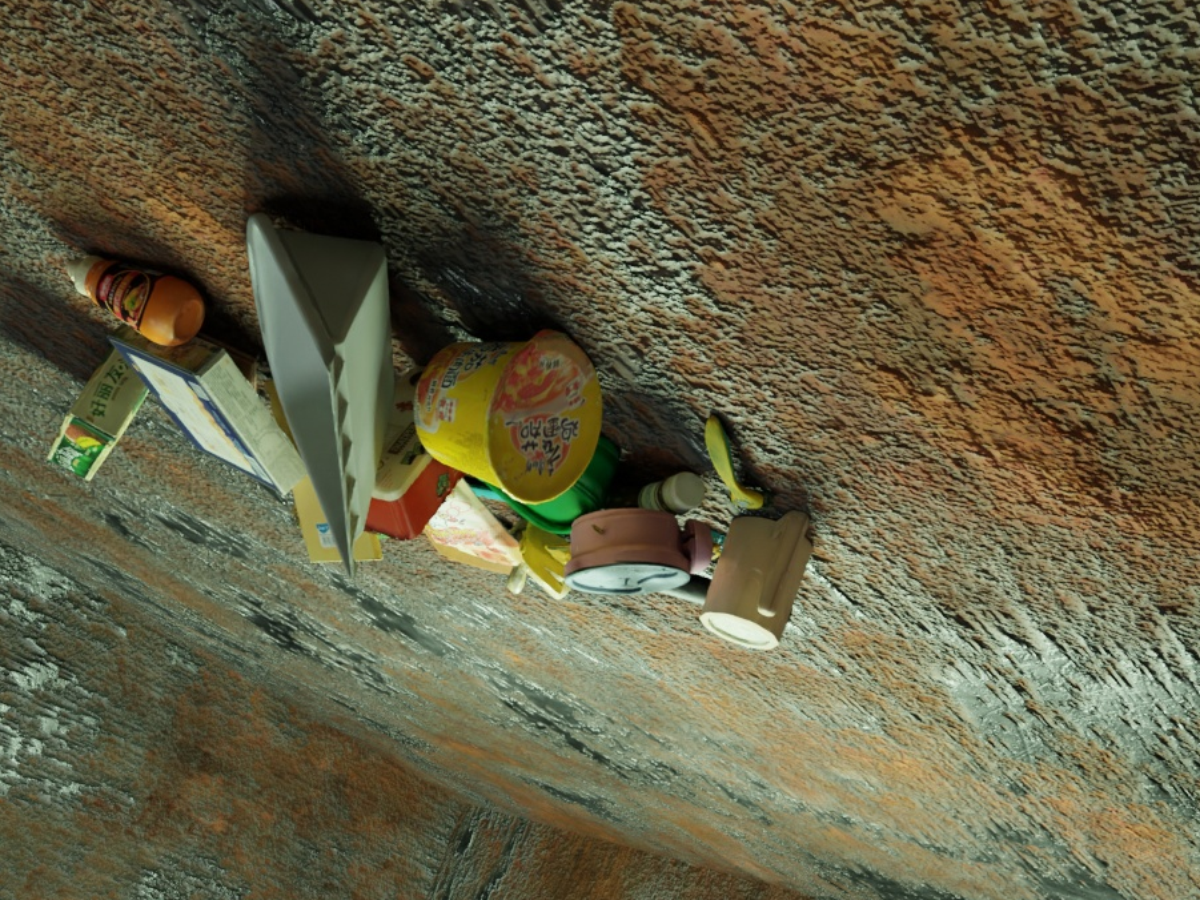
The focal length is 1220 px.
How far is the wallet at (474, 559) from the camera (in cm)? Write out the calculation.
Endpoints: (428, 541), (510, 573)
Physical span ≈ 10.8 cm
Apparent span = √((510 - 428)² + (573 - 541)²) = 88 px
Distance from the camera = focal length · physical span / apparent span = 1220 · 10.8 / 88 = 149.7 cm
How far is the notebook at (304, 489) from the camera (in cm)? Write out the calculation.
Endpoints: (261, 383), (381, 560)
Physical span ≈ 22.5 cm
Apparent span = √((381 - 261)² + (560 - 383)²) = 214 px
Distance from the camera = focal length · physical span / apparent span = 1220 · 22.5 / 214 = 128.3 cm
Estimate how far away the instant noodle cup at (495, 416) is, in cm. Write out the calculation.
Endpoints: (413, 416), (602, 416)
Physical span ≈ 16.0 cm
Apparent span = 602 - 413 = 189 px
Distance from the camera = focal length · physical span / apparent span = 1220 · 16.0 / 189 = 103.3 cm
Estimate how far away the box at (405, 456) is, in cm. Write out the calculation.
Endpoints: (418, 374), (381, 533)
Physical span ≈ 15.0 cm
Apparent span = √((418 - 381)² + (533 - 374)²) = 163 px
Distance from the camera = focal length · physical span / apparent span = 1220 · 15.0 / 163 = 112.3 cm
